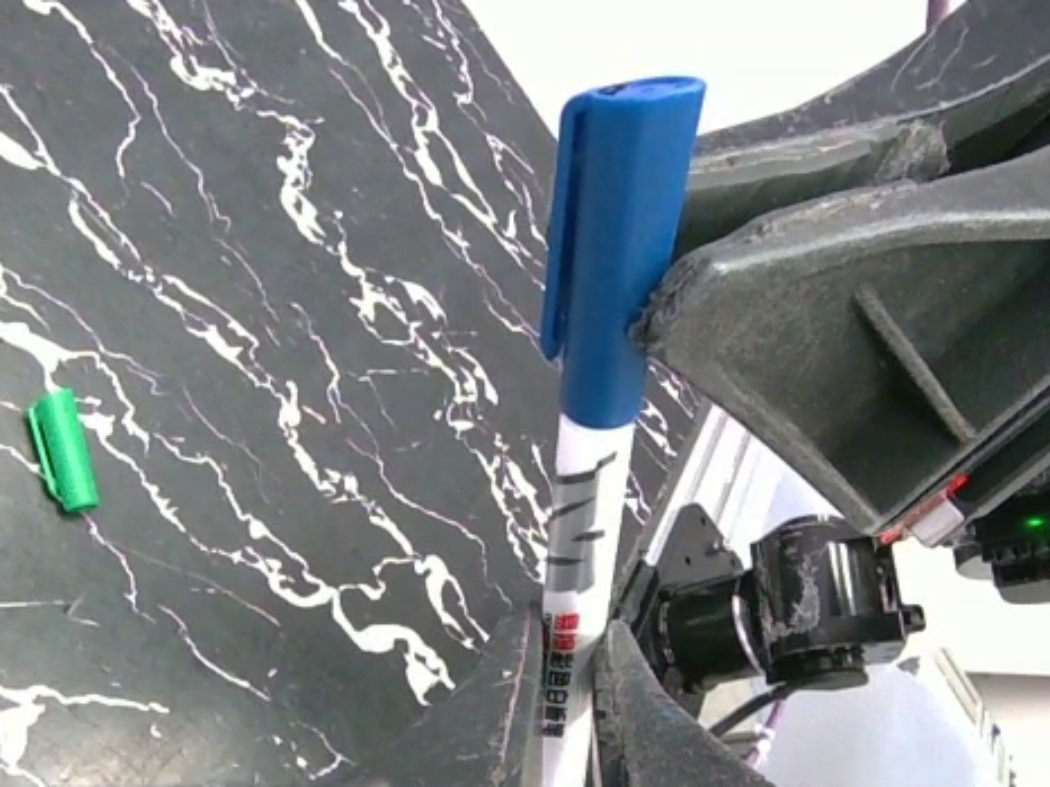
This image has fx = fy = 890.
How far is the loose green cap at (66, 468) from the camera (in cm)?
30.4
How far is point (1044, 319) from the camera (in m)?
0.148
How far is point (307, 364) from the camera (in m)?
0.396
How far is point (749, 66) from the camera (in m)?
0.582
